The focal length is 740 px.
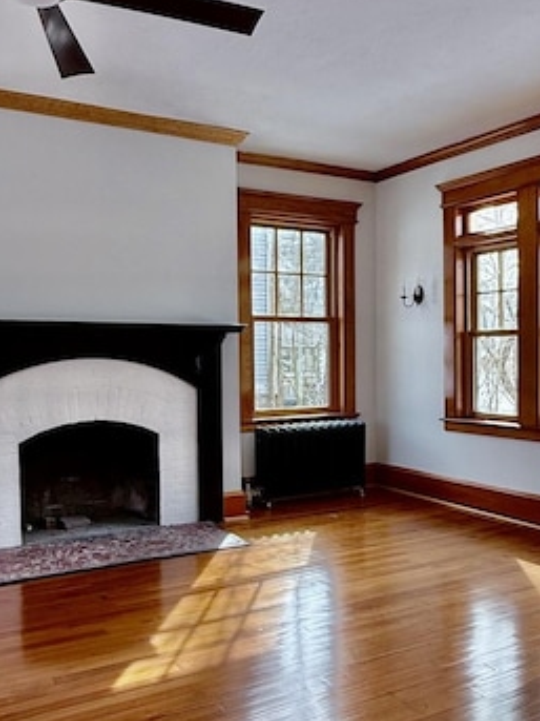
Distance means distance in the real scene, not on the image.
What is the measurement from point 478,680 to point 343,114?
3735 mm

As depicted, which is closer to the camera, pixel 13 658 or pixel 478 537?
pixel 13 658

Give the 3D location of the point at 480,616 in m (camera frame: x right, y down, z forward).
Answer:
(1.02, 1.25, 3.47)

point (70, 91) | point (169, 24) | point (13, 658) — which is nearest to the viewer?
point (13, 658)

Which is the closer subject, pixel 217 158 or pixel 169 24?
pixel 169 24

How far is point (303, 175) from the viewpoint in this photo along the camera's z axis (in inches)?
250

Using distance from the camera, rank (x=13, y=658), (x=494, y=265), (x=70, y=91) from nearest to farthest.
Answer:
(x=13, y=658)
(x=70, y=91)
(x=494, y=265)

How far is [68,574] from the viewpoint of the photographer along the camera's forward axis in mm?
4229

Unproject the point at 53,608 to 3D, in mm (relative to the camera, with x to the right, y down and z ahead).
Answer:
(-1083, 1262, 3693)

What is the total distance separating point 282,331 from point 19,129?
2569 mm

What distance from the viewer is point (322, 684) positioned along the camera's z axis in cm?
279

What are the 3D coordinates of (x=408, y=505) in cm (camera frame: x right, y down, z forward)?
(116, 122, 602)

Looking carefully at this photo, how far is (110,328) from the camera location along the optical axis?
5.04 m

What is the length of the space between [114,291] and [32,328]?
63 cm

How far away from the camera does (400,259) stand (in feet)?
21.2

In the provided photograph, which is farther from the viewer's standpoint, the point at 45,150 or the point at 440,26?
the point at 45,150

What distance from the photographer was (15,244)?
190 inches

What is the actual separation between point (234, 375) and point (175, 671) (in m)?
2.90

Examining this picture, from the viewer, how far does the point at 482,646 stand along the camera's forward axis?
123 inches

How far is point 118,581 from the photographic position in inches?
163

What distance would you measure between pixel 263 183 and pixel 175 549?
3107 millimetres

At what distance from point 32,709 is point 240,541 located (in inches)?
94.3

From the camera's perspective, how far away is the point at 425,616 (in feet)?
11.4
